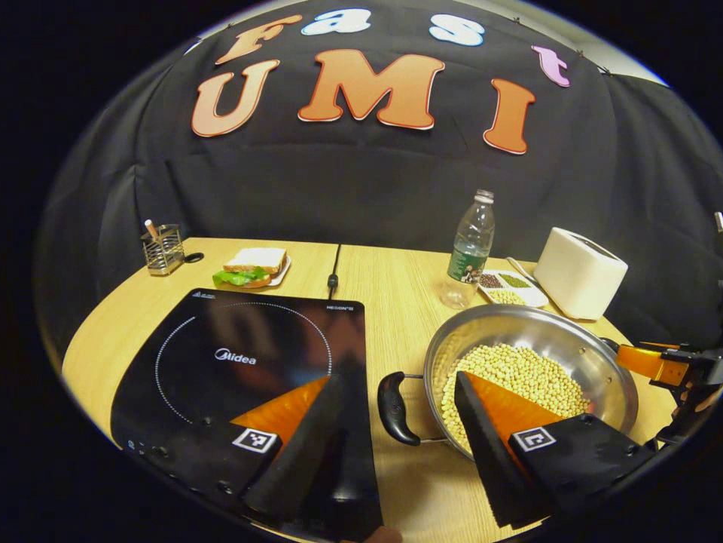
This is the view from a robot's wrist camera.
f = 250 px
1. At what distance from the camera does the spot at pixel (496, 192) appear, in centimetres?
Approx. 61.2 centimetres.
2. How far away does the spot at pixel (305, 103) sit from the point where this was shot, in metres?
Approx. 0.497 metres.
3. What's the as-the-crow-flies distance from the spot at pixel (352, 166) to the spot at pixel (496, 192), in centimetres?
Approx. 43.9 centimetres.
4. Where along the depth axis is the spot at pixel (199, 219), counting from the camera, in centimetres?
Approx. 70.4 centimetres.
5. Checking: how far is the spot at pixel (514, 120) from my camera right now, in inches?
Approx. 18.1 inches.
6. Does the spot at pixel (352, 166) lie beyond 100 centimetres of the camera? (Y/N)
N.
